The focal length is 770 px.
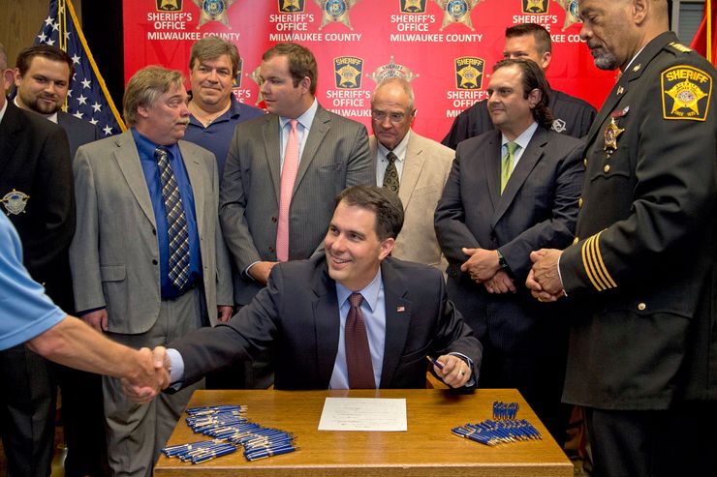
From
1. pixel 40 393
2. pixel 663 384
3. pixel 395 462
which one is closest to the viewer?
pixel 395 462

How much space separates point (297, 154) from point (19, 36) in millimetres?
3068

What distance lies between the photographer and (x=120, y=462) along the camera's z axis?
11.0 feet

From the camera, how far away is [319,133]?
3736mm

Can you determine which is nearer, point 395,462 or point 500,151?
point 395,462

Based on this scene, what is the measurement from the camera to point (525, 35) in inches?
173

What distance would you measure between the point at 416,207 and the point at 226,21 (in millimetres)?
2002

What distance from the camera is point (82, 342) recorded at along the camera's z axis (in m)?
1.87

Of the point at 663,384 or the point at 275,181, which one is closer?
the point at 663,384

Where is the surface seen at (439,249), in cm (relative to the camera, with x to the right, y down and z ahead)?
(41, 5, 393)

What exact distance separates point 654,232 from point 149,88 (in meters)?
2.29

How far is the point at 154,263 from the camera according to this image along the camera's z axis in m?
3.37

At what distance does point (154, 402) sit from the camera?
11.4ft

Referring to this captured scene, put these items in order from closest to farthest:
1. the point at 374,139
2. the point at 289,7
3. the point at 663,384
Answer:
the point at 663,384
the point at 374,139
the point at 289,7

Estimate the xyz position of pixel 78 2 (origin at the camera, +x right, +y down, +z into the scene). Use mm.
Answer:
(-2009, -1699, 5543)

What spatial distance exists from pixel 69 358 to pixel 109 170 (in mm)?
1683

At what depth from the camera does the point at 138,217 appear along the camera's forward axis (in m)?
3.37

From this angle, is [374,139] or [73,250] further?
[374,139]

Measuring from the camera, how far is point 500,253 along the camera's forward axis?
3.30 metres

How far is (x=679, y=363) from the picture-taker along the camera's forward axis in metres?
2.21

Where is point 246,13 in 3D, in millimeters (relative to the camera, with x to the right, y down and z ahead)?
(-717, -1447, 4941)

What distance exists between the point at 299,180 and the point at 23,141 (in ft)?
3.96

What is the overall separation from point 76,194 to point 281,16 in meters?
2.12
